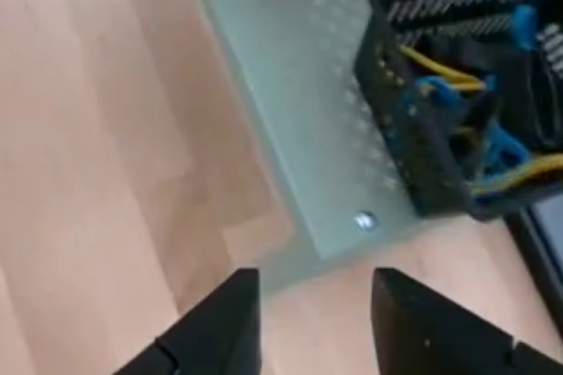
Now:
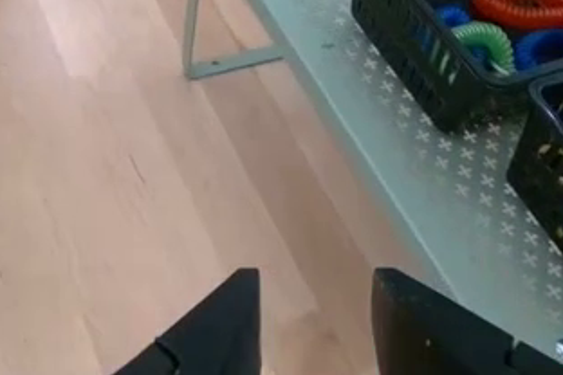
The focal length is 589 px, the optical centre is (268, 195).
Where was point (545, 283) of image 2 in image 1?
[364, 165]
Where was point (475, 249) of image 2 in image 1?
[310, 128]
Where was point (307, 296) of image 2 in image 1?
[185, 158]
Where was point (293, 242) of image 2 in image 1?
[179, 107]
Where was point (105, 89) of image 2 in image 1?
out of view
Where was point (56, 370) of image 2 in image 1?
out of view
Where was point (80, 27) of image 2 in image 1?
out of view
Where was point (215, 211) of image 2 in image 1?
[107, 68]
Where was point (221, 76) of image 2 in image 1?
out of view
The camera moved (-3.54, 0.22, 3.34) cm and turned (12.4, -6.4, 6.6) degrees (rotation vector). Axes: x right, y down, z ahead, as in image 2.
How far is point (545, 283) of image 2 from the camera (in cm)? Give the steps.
Match in image 1: (364, 165)
Lens distortion: small
Without the rotation = (364, 165) rotated by (-12.4, 6.4, -6.6) degrees = (438, 279)
Disparity in x = 438 - 545 = -107 px
Pixels from centre = 438 - 268 = 170 px
Depth = (focal length × move right - pixels from centre × move ahead) / disparity = (589 × (-3.54) - 170 × 3.34) / (-107) = (-2085.06 - 567.8) / (-107) = -2652.86 / (-107) = 24.8 cm
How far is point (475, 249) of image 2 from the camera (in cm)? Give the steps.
Match in image 1: (310, 128)
Lens distortion: small
Without the rotation = (310, 128) rotated by (-12.4, 6.4, -6.6) degrees = (376, 247)
Disparity in x = 376 - 475 = -99 px
Pixels from centre = 376 - 268 = 108 px
Depth = (focal length × move right - pixels from centre × move ahead) / disparity = (589 × (-3.54) - 108 × 3.34) / (-99) = (-2085.06 - 360.72) / (-99) = -2445.78 / (-99) = 24.7 cm
